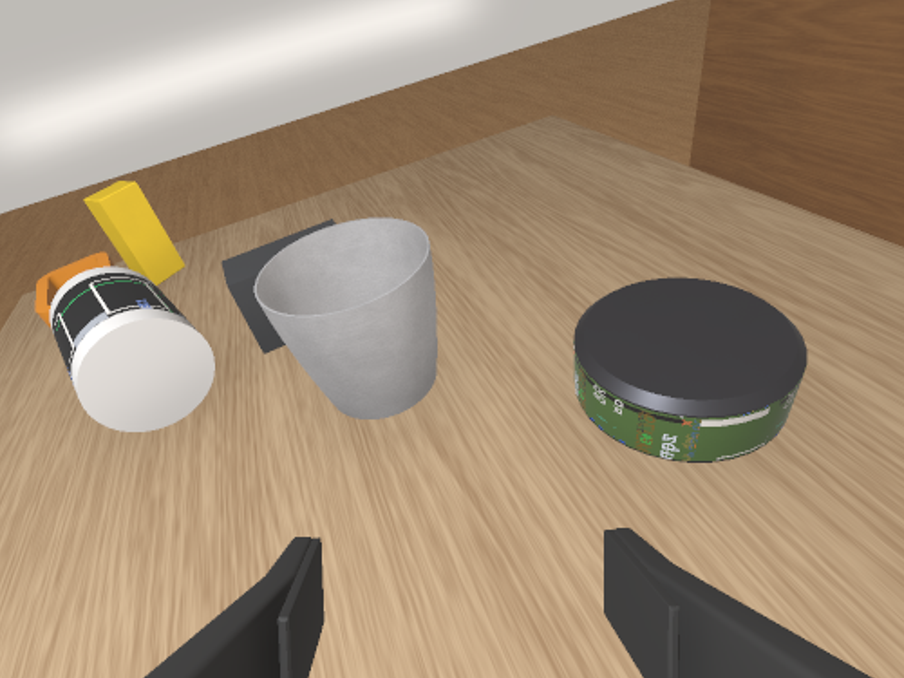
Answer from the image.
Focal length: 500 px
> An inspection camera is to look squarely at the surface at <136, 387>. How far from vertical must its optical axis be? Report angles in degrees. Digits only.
90
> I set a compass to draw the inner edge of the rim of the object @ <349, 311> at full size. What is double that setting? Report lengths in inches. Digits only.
3
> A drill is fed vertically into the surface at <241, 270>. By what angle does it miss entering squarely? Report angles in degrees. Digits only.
1
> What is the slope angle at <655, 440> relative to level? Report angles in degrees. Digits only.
90
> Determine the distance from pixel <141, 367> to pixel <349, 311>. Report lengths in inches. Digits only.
5
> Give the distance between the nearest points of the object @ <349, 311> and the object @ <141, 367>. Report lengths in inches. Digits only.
2
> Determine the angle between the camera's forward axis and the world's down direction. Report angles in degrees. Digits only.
51
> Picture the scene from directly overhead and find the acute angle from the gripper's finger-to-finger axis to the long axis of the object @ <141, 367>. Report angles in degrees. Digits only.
51
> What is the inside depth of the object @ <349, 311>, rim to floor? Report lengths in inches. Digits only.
3
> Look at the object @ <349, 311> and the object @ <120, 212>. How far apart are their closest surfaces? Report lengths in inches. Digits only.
9
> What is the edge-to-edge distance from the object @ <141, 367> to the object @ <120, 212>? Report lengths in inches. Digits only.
2
